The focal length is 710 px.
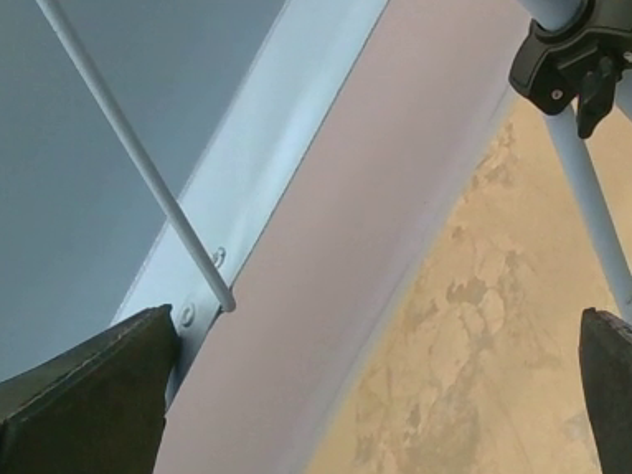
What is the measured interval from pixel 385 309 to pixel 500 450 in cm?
21.7

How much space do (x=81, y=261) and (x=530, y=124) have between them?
1.915 feet

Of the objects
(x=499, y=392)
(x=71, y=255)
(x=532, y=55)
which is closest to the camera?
(x=71, y=255)

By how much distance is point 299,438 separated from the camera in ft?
2.488

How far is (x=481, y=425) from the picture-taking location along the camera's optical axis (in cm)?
59.2

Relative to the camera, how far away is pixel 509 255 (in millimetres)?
641

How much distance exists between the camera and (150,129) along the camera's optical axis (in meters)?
0.178

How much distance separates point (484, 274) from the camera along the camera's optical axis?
0.655 m

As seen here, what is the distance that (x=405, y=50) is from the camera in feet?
2.262

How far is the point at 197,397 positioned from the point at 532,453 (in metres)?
0.323

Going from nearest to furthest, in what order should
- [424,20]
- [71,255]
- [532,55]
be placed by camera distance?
[71,255] < [532,55] < [424,20]

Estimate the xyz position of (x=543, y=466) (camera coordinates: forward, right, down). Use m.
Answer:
(0.530, 0.175, 0.176)

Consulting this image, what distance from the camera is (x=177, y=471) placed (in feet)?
2.356

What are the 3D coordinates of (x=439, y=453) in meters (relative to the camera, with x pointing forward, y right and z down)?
(0.613, 0.109, 0.187)

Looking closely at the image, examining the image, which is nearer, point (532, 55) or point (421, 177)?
point (532, 55)

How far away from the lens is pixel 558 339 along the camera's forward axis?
0.565m

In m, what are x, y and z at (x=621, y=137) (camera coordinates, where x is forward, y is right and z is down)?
(0.594, 0.270, -0.088)

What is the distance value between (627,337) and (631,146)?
1.715ft

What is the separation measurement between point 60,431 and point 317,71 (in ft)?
0.279

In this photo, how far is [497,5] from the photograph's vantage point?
2.371ft

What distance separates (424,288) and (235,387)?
210mm

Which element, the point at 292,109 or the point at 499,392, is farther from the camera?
the point at 499,392

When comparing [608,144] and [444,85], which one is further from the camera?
[444,85]
